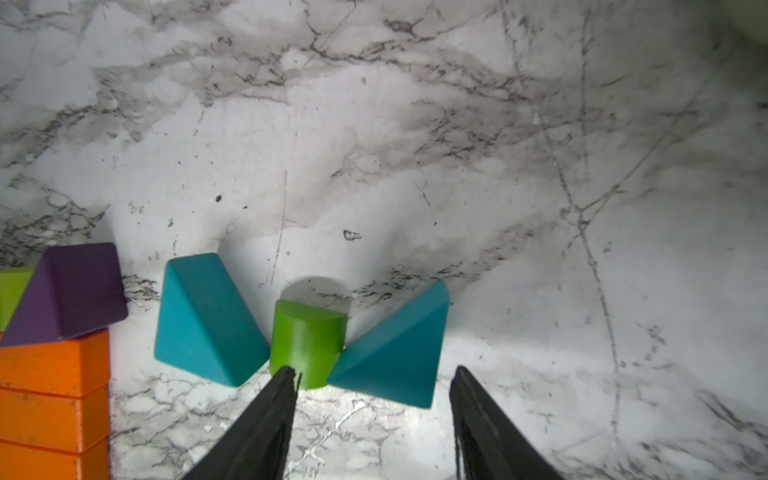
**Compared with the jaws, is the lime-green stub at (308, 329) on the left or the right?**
Left, I think.

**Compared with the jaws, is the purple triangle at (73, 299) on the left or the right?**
Left, I think.

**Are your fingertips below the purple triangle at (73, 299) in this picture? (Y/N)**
Y.

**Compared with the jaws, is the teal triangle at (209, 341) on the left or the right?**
Left, I think.

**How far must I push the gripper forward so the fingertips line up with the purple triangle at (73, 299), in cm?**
I'd say 4.0 centimeters.

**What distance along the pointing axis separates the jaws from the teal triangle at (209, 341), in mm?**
Roughly 18 millimeters ahead of the tips.

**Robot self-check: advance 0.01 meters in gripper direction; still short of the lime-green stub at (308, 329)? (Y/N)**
Y

